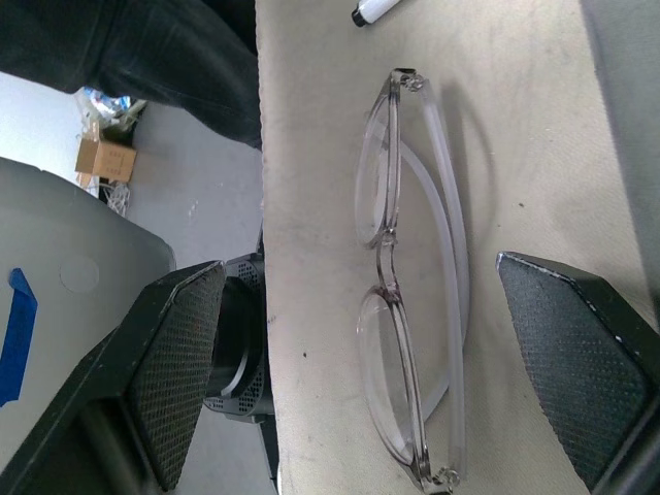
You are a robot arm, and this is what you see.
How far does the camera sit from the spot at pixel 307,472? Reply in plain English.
From where the picture was taken, the spot at pixel 307,472 is about 15.0 centimetres away.
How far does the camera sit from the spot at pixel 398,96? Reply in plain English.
From where the picture was taken, the spot at pixel 398,96 is about 12.9 centimetres away.
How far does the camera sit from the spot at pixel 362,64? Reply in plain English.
From where the picture was taken, the spot at pixel 362,64 is about 15.8 centimetres away.
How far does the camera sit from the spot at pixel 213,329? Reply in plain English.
From where the picture was taken, the spot at pixel 213,329 is about 9.3 centimetres away.
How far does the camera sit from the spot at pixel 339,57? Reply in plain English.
From where the picture was taken, the spot at pixel 339,57 is about 17.0 centimetres away.
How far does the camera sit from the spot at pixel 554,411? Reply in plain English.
From where the picture was taken, the spot at pixel 554,411 is about 8.0 centimetres away.
